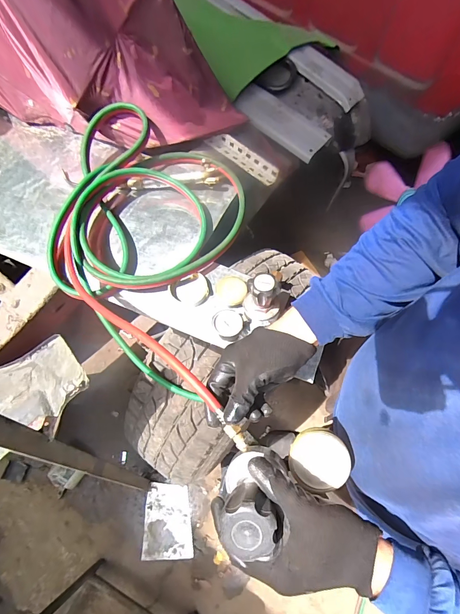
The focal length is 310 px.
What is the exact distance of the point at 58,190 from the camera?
817mm

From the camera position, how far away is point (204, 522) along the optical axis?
1.196 m

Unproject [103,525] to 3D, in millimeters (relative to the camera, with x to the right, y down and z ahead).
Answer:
(-485, 860, 1215)

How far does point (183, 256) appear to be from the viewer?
0.757 m

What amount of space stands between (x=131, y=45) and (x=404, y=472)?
38.31 inches

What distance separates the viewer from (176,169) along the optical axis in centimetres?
85.2

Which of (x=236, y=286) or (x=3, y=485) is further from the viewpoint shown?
(x=3, y=485)

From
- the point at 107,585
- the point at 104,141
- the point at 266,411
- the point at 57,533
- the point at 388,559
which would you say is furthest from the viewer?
the point at 57,533

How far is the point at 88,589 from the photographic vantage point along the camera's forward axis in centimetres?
113.5

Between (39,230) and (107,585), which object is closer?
(39,230)

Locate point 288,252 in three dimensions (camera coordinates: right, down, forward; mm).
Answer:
(334, -293, 1676)

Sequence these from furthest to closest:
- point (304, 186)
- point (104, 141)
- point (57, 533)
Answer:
1. point (304, 186)
2. point (57, 533)
3. point (104, 141)

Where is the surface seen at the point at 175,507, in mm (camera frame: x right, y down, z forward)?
(-208, 802, 1211)

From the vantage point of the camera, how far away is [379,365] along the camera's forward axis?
0.323m

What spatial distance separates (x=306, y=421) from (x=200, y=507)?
553 millimetres

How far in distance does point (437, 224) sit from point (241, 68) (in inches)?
40.46

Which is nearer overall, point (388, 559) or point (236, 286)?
point (388, 559)

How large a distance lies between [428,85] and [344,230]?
28.02 inches

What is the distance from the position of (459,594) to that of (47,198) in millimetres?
997

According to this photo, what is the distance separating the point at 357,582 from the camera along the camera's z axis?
0.268 m

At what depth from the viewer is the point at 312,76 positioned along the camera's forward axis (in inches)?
40.07

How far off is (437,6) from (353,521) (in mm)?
1573

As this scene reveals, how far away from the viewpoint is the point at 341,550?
0.886 ft
